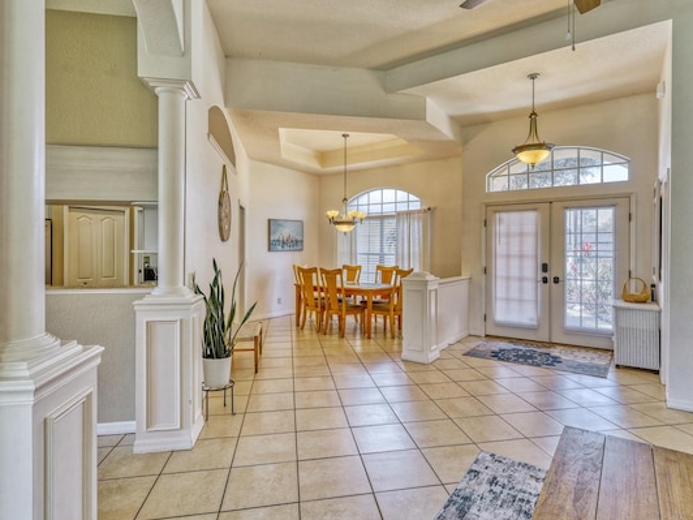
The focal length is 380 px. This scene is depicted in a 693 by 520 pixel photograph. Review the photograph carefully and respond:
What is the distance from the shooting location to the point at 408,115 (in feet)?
14.7

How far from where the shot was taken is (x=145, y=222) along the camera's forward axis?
2.99m

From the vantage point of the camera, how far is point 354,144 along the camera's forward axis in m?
7.01

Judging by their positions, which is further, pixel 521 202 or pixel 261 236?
pixel 261 236

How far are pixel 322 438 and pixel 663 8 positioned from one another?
4.24 m

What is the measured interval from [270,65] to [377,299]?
11.9 feet

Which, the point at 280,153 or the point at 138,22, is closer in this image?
the point at 138,22

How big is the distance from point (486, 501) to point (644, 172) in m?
4.34

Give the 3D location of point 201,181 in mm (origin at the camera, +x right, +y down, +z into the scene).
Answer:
(-1198, -650, 3178)

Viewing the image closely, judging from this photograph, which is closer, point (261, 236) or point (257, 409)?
point (257, 409)

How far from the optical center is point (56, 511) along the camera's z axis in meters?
1.18

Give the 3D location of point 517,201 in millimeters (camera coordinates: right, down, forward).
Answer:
(2368, -812, 5158)

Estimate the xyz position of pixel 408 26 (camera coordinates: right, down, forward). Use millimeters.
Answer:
(593, -2223, 3563)

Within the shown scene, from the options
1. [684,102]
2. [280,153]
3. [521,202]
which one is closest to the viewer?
[684,102]

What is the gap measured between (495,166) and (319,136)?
2.96 meters

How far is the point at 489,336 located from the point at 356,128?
342 cm

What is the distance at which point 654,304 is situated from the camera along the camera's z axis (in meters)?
3.95

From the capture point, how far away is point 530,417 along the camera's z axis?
9.43 feet

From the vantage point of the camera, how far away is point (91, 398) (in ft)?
4.60

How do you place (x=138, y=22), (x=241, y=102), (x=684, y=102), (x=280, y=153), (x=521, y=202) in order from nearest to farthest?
1. (x=138, y=22)
2. (x=684, y=102)
3. (x=241, y=102)
4. (x=521, y=202)
5. (x=280, y=153)

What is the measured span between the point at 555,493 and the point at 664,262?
10.5 ft

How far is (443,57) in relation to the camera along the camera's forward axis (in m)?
4.05

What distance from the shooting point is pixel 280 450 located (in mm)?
2471
